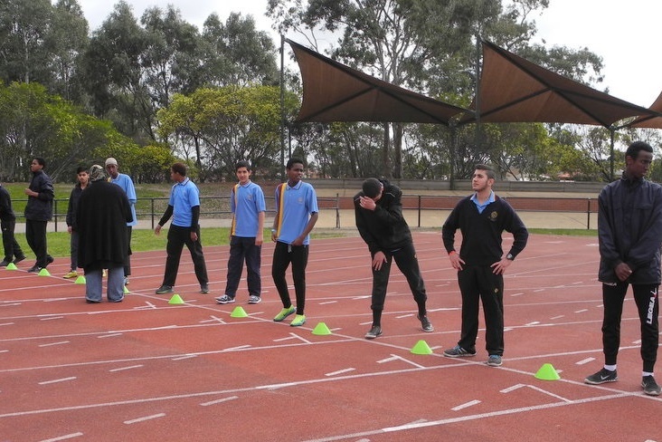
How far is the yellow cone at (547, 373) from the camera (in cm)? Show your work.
Opposite edges: (534, 375), (560, 375)
Actual size ≈ 20.0 cm
Size in the image = 560 - 534 = 26 px
Focal length ≈ 690 px
Distance = focal length · actual size / size in the image = 690 · 20.0 / 26 = 530.8 cm
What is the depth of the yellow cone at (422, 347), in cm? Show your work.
Opposite edges: (410, 351), (432, 351)
Actual size ≈ 20.1 cm
Size in the image = 432 - 410 = 22 px
Distance = focal length · actual size / size in the image = 690 · 20.1 / 22 = 630.4 cm
